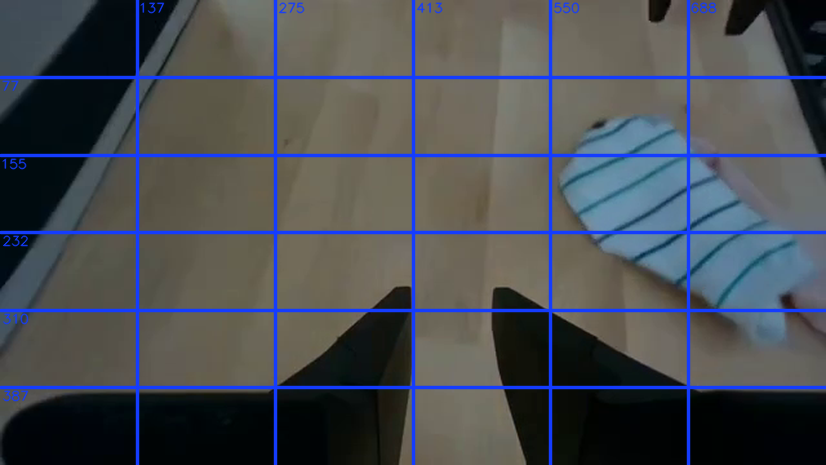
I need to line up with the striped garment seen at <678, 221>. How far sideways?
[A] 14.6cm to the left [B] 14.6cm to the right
[B] 14.6cm to the right
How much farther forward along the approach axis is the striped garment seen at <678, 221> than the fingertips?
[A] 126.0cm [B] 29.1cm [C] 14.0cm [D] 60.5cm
[C] 14.0cm
